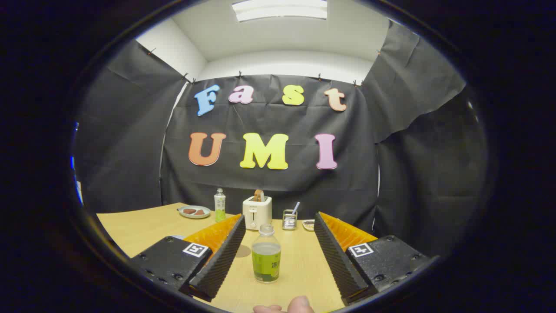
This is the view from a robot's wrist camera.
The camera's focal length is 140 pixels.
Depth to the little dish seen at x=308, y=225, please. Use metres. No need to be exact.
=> 0.63 metres
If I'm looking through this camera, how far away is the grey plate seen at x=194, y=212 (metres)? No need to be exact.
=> 0.65 metres
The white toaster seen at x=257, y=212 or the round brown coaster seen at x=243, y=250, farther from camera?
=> the white toaster
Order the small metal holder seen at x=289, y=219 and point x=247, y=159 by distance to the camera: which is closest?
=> the small metal holder seen at x=289, y=219
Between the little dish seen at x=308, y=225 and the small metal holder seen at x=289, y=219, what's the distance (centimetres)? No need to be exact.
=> 10 centimetres
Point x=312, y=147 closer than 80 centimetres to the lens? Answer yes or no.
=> no
